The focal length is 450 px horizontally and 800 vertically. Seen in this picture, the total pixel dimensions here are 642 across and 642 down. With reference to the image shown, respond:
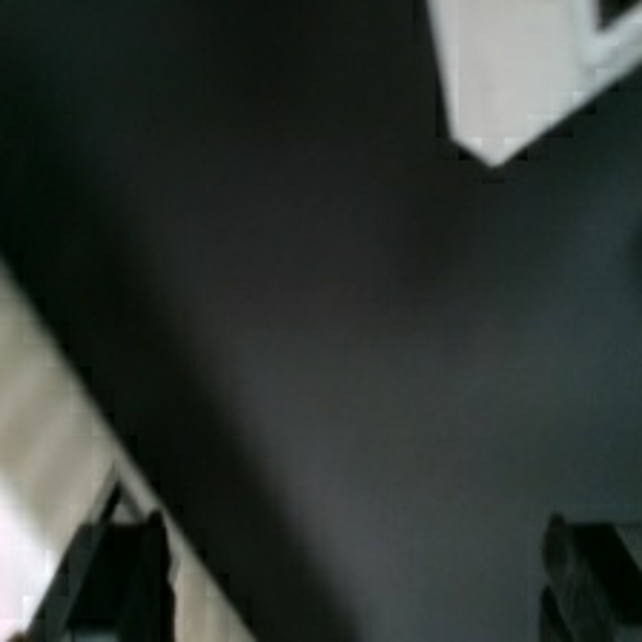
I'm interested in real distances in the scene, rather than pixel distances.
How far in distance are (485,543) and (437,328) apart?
4.1 cm

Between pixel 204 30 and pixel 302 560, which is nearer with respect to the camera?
pixel 204 30

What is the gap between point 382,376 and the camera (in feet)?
0.42

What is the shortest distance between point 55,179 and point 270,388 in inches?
2.58

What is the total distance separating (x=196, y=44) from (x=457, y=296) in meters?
0.08

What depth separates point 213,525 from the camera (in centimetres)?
13.8

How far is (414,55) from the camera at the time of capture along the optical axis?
4.52 inches

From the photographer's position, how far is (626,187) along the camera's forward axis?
11.9 centimetres

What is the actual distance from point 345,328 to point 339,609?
52 mm

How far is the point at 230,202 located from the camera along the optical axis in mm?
122

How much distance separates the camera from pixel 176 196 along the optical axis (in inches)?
4.80

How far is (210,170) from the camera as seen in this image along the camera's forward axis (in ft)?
0.40

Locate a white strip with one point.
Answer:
(44, 431)

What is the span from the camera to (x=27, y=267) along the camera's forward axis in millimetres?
125

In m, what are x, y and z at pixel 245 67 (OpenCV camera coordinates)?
(-0.021, -0.036, 0.116)

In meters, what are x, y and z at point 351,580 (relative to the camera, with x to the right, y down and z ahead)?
(0.008, 0.046, 0.141)

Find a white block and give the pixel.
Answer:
(545, 73)
